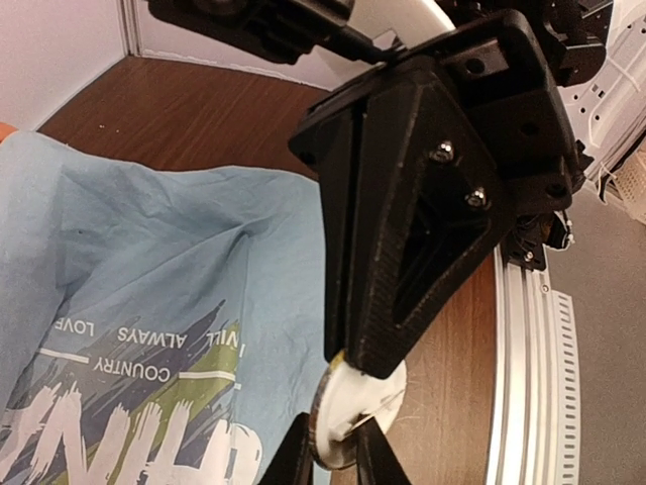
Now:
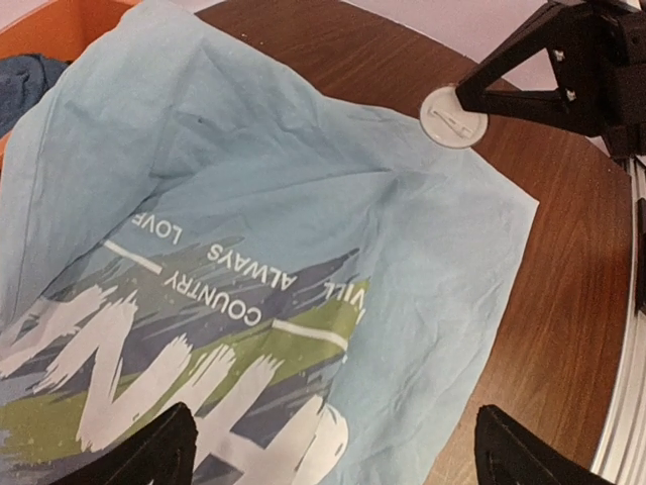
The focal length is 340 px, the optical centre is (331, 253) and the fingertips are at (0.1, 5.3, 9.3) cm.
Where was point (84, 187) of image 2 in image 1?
[10, 314]
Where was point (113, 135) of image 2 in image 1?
[19, 268]
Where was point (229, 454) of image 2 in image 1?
[178, 480]
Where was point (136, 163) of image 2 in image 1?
[43, 282]
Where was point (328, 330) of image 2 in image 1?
[216, 370]
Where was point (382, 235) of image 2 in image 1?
[241, 282]
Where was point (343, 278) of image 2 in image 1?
[218, 326]
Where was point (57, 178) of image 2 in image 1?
out of view
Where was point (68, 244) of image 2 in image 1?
[14, 361]
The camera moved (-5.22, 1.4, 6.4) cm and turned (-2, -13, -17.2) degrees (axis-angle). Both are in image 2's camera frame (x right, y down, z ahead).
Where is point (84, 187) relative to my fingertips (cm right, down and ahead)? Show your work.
In image 1: (10, 314)
Lens distortion: too large to triangulate
Depth by eye: about 18.5 cm
Right of the camera: about -16.7 cm
Down from the camera: about -4.4 cm
Offset = (right, down, depth) - fingertips = (-16.7, -4.4, 18.5) - (0.1, 5.3, 9.3) = (-16.8, -9.7, 9.2) cm
Between the fingers? no
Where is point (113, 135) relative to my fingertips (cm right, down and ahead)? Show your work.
In image 1: (19, 268)
Lens distortion: noticeable, but triangulation still works here
Corrected for the turn = (19, 268) rotated by (2, 13, 17.2) degrees = (146, 186)
Parallax in y = 186 - 135 = 51 px
Pixels from centre = 186 - 253 = -67 px
Depth = (focal length * move down - pixels from centre * move ahead) / parallax = (340 * 1.4 - (-67) * 6.4) / 51 = (476 - (-428.8)) / 51 = 904.8 / 51 = 17.7 cm
Right of the camera: about -13.9 cm
Down from the camera: about -7.4 cm
Offset = (right, down, depth) - fingertips = (-13.9, -7.4, 17.7) - (0.1, 5.3, 9.3) = (-14.0, -12.7, 8.4) cm
Between the fingers? no
